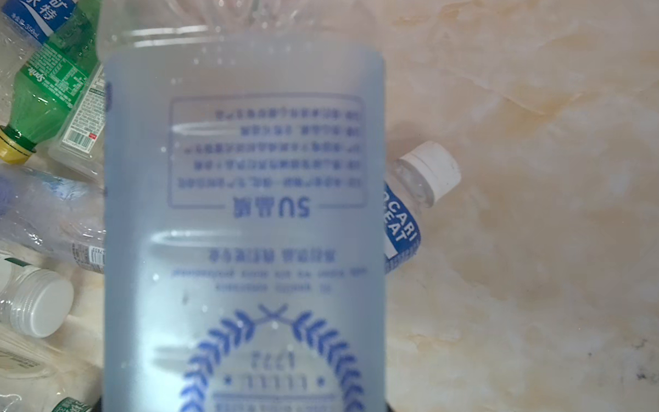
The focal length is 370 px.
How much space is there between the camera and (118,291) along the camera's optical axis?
5.6 centimetres

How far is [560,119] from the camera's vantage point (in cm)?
28.6

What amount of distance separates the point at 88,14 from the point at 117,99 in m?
0.28

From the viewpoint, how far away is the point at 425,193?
23.1 centimetres

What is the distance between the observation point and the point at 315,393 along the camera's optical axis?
58 millimetres

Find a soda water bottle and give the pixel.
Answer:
(243, 229)

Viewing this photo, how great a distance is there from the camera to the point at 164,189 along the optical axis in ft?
0.18

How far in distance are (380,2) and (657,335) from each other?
262mm

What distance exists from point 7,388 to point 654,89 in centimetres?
44.8

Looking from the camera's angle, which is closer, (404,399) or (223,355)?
(223,355)

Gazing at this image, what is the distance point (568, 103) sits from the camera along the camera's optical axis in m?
0.29

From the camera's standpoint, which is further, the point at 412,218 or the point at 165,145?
the point at 412,218

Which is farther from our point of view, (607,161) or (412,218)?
(607,161)

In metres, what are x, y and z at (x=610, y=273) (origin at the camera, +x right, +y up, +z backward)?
(0.154, -0.034, -0.264)

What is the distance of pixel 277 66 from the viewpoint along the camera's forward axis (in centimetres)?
5.8

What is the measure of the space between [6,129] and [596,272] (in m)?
0.42

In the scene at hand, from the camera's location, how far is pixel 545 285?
26.2cm

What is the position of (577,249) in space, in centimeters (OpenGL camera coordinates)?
(14.1, -2.2, -26.6)
